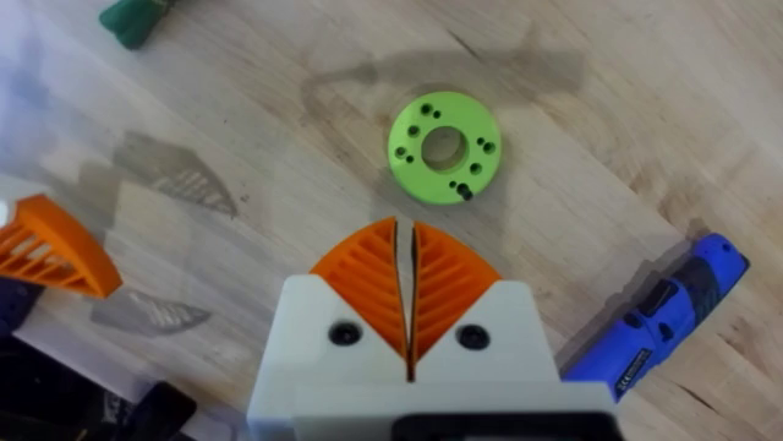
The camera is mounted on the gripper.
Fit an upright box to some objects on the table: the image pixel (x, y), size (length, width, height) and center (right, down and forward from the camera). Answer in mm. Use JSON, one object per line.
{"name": "green round disc", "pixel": [467, 175], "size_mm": [87, 86, 21], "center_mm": [42, -59, 361]}
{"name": "blue electric screwdriver", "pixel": [646, 336], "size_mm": [177, 46, 44], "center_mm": [233, 87, 401]}

